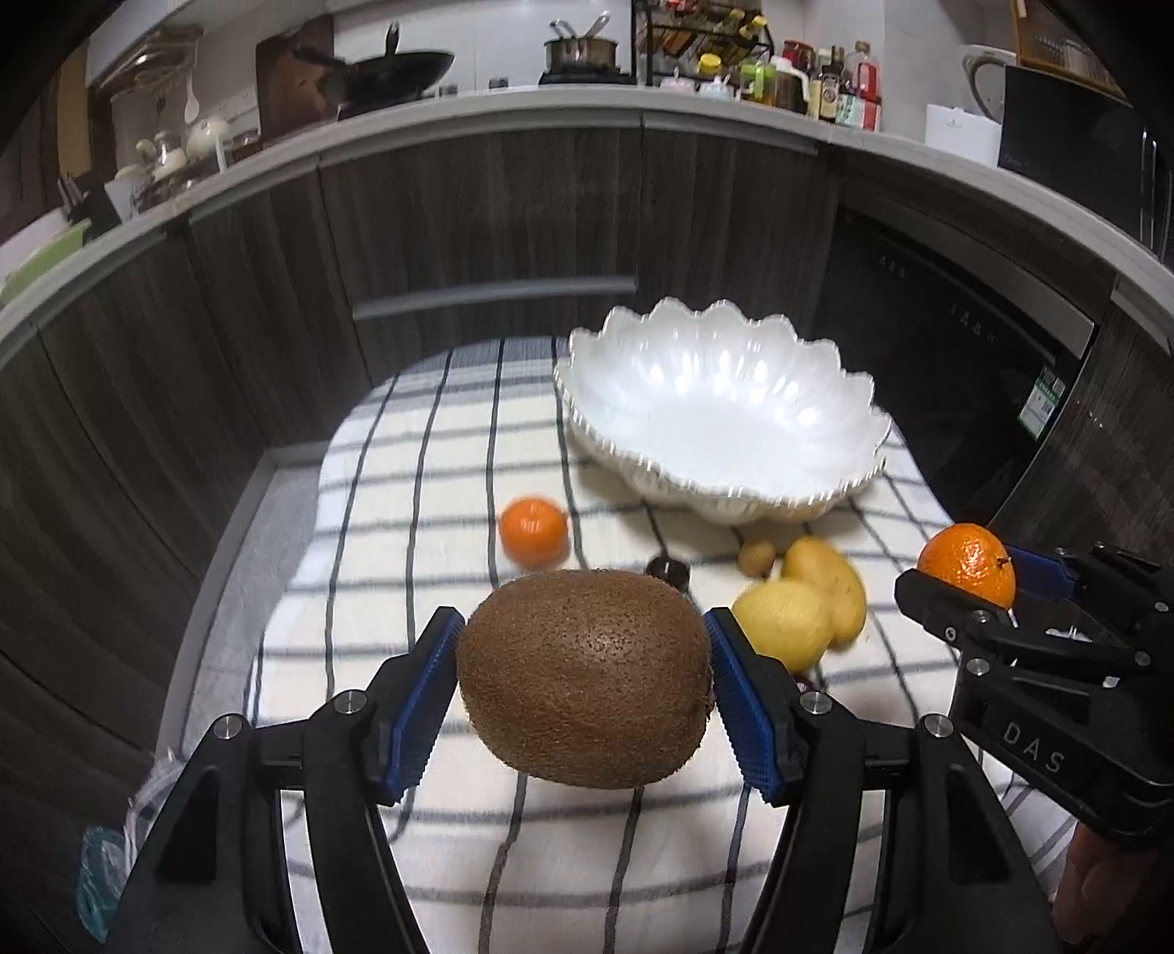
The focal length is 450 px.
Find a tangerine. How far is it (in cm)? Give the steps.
Pixel: (532, 528)
Edge pixels: (499, 532), (567, 532)
Span in pixels = 567 - 499 = 68 px
Actual span ≈ 4.5 cm
Distance from the camera = focal length * actual span / span in pixels = 450 * 4.5 / 68 = 29.8 cm
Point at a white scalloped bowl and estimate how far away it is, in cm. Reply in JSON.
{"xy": [715, 412], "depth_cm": 41.8}
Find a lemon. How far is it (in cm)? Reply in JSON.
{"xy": [784, 617], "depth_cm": 21.9}
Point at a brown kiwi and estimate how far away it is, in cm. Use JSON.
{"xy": [585, 677], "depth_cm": 8.4}
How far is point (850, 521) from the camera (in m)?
0.328
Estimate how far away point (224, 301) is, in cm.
69.8
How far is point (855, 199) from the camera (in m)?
0.590
